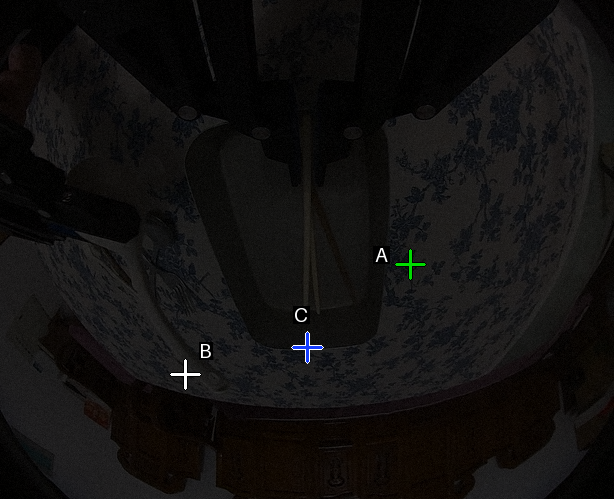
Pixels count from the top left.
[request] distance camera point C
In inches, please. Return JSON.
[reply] {"value_in": 8.7}
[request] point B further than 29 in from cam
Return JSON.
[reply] {"value": false}
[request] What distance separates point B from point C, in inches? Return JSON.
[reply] {"value_in": 15.2}
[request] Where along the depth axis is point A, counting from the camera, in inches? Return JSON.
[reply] {"value_in": 9.0}
